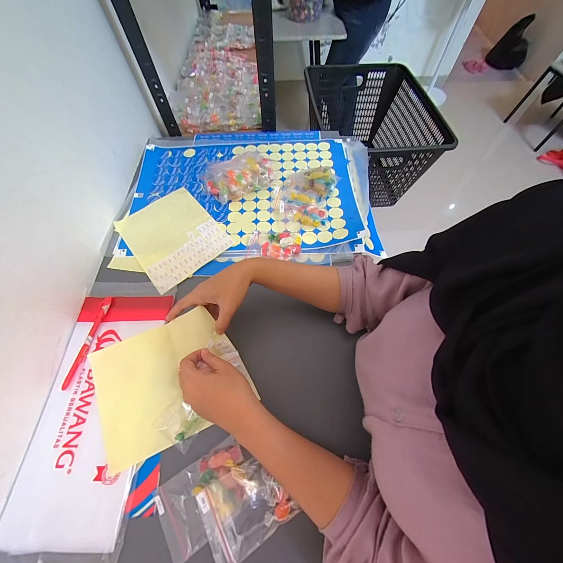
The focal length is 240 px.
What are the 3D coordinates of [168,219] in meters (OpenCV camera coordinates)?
(-0.238, -0.131, 0.506)

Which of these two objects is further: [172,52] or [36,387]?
[172,52]

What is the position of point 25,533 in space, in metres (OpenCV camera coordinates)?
(-0.300, 0.295, 0.282)

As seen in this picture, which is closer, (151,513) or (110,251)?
(151,513)

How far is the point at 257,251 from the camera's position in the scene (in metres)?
0.458

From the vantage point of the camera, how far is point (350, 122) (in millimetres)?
1225

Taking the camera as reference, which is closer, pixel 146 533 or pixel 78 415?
pixel 146 533

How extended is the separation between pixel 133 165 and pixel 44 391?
0.486 meters

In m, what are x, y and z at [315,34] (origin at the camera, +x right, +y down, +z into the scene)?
(0.177, -1.286, 1.249)

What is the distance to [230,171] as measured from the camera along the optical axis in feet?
1.617

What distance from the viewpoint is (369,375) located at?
0.939ft

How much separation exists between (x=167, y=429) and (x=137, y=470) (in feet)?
0.185

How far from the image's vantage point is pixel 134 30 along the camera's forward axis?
19.78 inches

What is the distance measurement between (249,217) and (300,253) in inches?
5.39

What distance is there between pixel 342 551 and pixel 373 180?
95.1 centimetres

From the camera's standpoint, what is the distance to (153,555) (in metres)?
0.278

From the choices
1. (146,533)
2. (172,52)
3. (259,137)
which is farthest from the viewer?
(172,52)

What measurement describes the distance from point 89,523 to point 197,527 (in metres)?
0.127

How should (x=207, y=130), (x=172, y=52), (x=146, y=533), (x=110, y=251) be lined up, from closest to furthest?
(x=146, y=533) < (x=110, y=251) < (x=207, y=130) < (x=172, y=52)

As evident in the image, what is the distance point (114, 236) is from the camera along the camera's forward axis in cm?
49.2

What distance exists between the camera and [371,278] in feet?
1.080

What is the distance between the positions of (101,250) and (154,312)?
7.22 inches

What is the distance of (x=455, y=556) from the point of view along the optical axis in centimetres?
15.6
